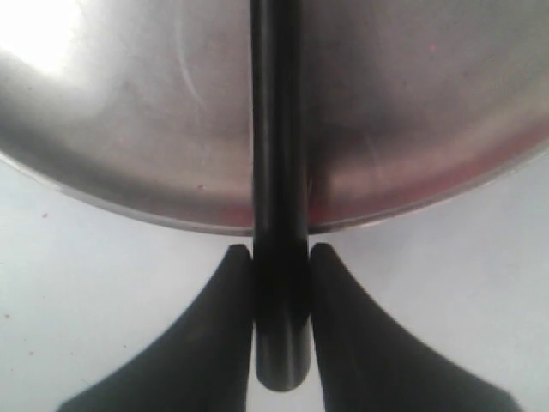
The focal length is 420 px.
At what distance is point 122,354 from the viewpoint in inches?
7.28

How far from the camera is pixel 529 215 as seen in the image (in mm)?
144

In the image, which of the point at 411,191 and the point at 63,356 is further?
the point at 63,356

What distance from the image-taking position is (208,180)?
0.15m

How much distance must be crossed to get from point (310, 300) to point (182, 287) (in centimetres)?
9.4

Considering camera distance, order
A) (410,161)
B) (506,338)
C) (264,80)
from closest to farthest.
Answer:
(264,80), (410,161), (506,338)

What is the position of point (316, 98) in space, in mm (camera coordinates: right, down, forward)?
(13, -28, 133)

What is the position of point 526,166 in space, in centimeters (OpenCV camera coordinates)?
(8.2, -0.6, 13.9)

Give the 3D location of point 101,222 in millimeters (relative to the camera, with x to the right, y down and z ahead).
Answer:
(-66, 14, 164)

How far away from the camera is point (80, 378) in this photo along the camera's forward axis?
19.3 centimetres

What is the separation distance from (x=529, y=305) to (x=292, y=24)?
5.15 inches

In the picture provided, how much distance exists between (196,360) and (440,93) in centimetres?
10.3

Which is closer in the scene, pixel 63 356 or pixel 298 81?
pixel 298 81

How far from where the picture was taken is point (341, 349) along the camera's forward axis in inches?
2.79

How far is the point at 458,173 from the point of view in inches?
5.24

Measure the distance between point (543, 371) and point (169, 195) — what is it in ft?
0.52

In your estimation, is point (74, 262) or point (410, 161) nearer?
point (410, 161)

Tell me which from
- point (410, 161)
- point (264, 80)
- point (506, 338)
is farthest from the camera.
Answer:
point (506, 338)

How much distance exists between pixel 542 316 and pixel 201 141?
0.14m

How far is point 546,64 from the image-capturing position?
0.12 m

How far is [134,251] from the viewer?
16.7 centimetres

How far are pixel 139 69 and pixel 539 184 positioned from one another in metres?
0.14

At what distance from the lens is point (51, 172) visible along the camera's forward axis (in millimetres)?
148
